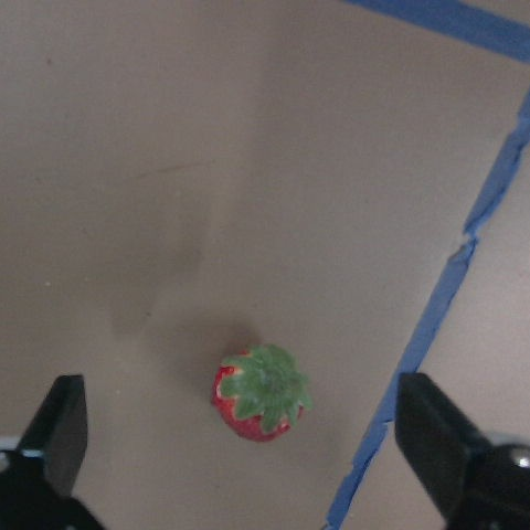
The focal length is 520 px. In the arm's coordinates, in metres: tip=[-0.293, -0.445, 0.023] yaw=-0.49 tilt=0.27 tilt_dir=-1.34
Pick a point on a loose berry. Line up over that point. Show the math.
Loose berry: at (262, 393)
Spot straight below the gripper: (233, 373)
Gap right in the image ≈ 0.008 m
Gap up in the image ≈ -0.006 m
Image right, in the arm's axes = (cos(yaw), sin(yaw)) = (cos(-0.49), sin(-0.49)) = (0.882, -0.471)
Image up, in the arm's axes = (-sin(yaw), cos(yaw)) = (0.471, 0.882)
Move = gap right * image right + gap up * image up = 0.008 * (0.882, -0.471) + (-0.006) * (0.471, 0.882) = (0.004, -0.009) m
Goal = tip + move = (-0.293, -0.445) + (0.004, -0.009) = (-0.289, -0.454) m
Length of the move = sqrt(0.004^2 + (-0.009)^2) = 0.010 m
Lined up to begin with (within 0.02 m)? 0.010 < 0.02, so yes
